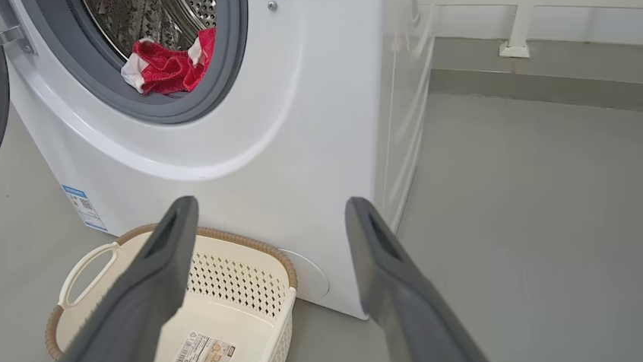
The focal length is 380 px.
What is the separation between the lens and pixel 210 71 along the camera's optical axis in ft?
1.219

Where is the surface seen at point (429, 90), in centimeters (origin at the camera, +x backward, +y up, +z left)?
(-105.7, 24.9, -29.1)

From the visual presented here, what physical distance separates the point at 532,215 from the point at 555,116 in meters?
0.358

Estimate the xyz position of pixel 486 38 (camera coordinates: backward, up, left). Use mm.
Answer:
(-1110, 408, -464)

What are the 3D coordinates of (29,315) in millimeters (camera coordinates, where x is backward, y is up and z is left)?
(-576, -235, 497)

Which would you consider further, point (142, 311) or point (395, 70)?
point (395, 70)

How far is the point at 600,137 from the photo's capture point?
0.866 meters

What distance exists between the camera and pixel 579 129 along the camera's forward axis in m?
0.888

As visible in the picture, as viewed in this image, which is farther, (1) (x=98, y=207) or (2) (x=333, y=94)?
(1) (x=98, y=207)

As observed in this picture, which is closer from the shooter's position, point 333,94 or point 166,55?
point 333,94

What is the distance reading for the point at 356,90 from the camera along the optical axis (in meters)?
0.318

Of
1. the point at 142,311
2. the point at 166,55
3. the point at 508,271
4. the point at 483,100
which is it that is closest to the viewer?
the point at 142,311

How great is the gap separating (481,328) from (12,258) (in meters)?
0.849

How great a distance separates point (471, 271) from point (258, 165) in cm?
39.2

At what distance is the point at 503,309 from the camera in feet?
1.870

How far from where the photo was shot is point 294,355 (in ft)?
1.720

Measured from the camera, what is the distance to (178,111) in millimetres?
426

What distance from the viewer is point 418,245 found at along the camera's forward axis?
0.666 m

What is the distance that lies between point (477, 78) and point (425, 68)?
1.517ft

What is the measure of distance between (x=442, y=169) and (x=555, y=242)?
0.232m

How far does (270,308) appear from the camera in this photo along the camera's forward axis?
0.541 meters

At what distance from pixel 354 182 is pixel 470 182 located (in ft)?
1.538

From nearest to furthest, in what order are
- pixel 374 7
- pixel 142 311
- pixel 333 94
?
1. pixel 142 311
2. pixel 374 7
3. pixel 333 94
